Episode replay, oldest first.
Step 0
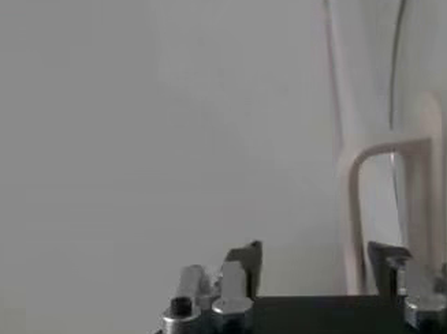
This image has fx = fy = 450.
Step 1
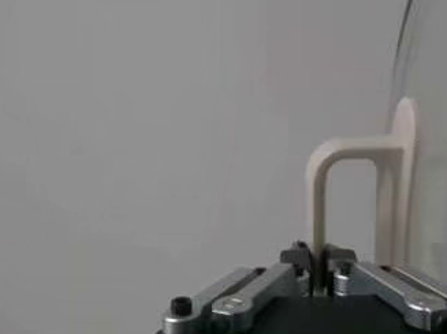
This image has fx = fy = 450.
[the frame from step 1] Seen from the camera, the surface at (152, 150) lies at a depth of 23 inches.
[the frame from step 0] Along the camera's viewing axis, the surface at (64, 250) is 26 inches out.
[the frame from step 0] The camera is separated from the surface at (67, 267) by 27 inches.
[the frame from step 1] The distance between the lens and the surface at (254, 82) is 21 inches.
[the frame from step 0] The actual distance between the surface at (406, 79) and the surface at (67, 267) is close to 22 inches.
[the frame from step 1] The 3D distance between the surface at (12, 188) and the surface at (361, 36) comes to 20 inches.
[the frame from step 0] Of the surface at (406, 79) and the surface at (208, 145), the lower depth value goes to the surface at (406, 79).
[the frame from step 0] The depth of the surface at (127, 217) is 26 inches.
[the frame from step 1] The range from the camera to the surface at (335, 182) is 22 inches.
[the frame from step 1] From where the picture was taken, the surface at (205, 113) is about 22 inches away.
